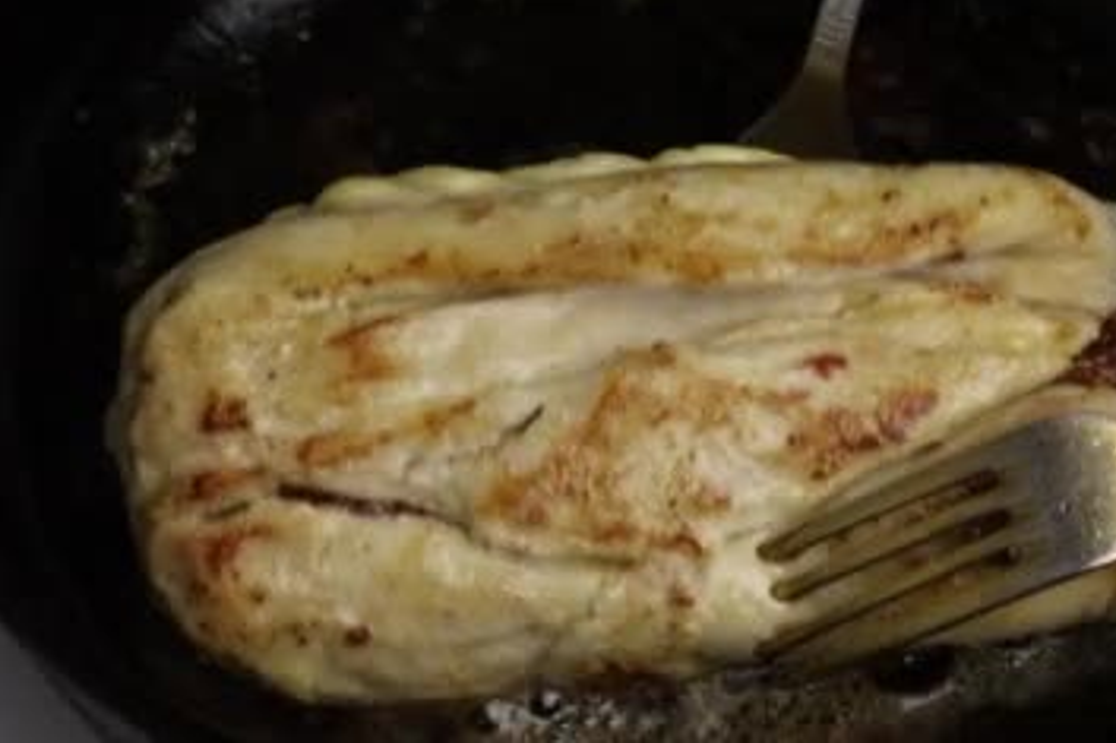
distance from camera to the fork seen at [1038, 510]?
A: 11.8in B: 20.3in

B

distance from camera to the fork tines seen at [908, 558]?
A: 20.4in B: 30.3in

A

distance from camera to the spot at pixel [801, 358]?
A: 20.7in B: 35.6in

A

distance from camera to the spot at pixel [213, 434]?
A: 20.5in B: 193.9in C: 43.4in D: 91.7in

A

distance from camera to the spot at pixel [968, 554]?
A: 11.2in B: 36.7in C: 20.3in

C

